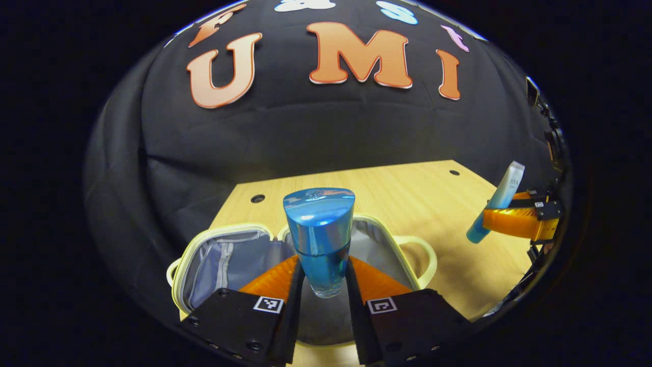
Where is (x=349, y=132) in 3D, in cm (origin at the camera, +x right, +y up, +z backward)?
(8.7, 23.1, -56.9)

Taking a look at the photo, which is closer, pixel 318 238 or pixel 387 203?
pixel 318 238

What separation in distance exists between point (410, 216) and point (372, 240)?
0.568 ft

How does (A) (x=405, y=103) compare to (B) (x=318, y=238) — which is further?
(A) (x=405, y=103)

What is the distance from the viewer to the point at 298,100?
459mm

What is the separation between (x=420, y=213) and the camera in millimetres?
427

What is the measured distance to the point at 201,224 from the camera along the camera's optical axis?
25.71 inches

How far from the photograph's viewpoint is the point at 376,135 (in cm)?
58.9

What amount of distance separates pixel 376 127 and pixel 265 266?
61.1cm

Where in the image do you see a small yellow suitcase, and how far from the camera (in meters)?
[203, 250], 0.299 meters

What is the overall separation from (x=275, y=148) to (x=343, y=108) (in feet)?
0.973

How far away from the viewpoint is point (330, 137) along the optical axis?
1.885ft

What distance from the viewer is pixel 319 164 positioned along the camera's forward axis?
2.144ft

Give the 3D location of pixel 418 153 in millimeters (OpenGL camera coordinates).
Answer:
(443, 182, -675)

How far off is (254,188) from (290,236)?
1.320ft

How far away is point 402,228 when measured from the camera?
0.388m

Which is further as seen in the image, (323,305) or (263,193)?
(263,193)

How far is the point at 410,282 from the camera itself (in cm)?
19.7
